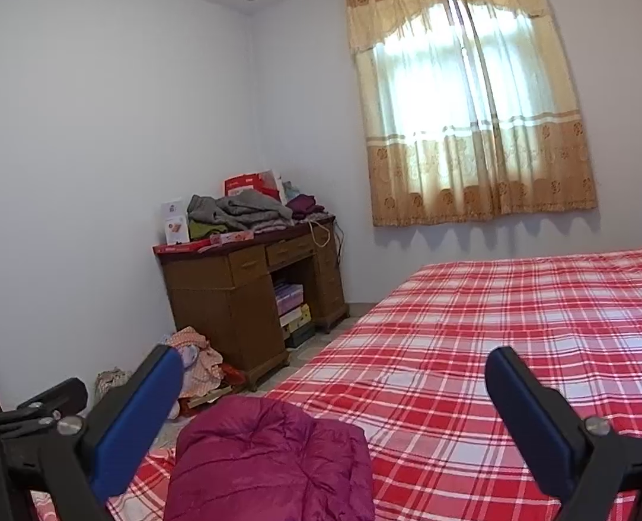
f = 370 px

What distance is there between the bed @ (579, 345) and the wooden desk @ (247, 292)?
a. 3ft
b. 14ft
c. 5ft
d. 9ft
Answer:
c
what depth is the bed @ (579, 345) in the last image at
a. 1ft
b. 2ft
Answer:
b
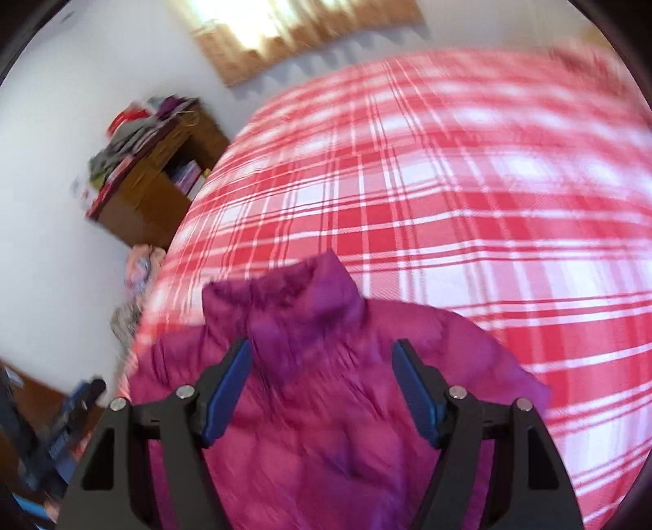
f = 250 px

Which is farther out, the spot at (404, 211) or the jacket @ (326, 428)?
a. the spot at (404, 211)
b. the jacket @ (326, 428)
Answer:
a
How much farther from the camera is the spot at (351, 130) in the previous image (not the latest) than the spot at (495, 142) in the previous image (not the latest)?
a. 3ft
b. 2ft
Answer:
b
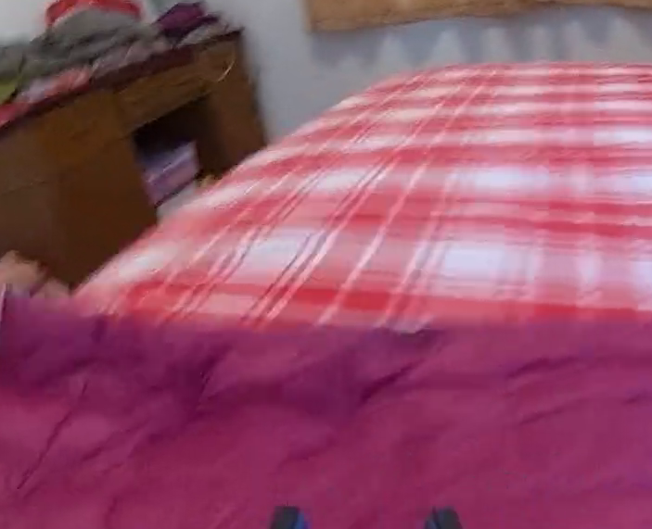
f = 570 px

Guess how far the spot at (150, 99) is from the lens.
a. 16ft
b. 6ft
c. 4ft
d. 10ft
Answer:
b
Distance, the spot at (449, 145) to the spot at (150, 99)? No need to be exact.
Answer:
5ft
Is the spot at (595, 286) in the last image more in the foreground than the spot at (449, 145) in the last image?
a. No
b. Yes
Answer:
b
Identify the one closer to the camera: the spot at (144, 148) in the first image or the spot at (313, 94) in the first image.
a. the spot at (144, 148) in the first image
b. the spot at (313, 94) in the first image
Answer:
a
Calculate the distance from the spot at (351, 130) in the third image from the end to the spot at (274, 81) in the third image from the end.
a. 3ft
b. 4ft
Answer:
a
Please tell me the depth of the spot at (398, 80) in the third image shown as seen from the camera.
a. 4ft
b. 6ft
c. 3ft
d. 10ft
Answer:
a
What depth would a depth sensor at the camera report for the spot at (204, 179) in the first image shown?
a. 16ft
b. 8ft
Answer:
b
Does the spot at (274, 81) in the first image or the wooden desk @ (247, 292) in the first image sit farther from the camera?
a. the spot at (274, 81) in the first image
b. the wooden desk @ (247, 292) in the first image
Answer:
a
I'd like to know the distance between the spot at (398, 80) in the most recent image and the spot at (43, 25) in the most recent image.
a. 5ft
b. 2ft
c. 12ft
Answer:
a
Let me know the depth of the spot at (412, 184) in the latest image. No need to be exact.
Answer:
2ft
